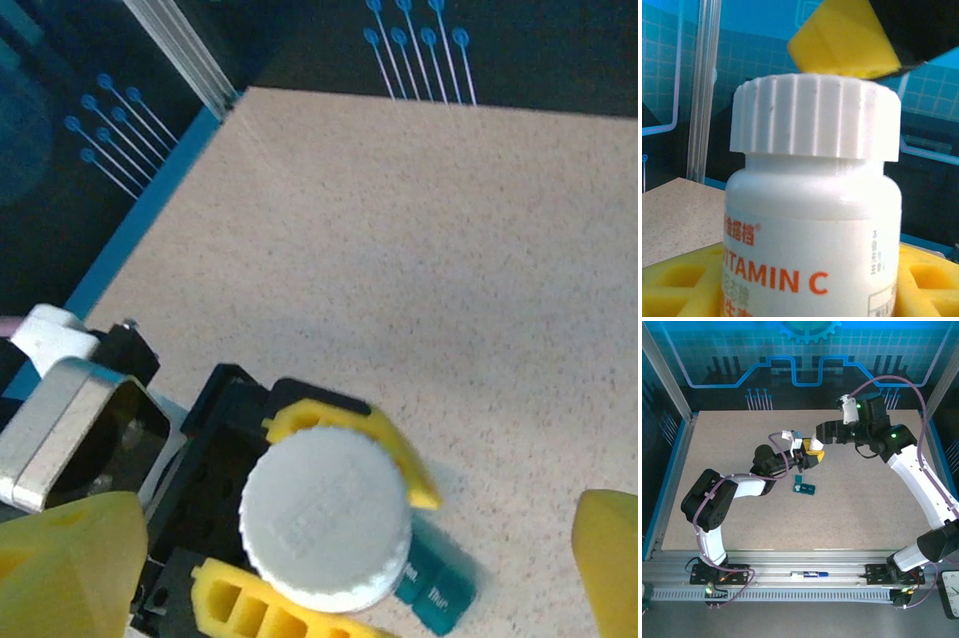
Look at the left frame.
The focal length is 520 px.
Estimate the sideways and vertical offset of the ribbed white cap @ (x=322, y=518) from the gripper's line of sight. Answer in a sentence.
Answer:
You point straight at the ribbed white cap @ (x=322, y=518) after moving 0.008 m left and 0.022 m down.
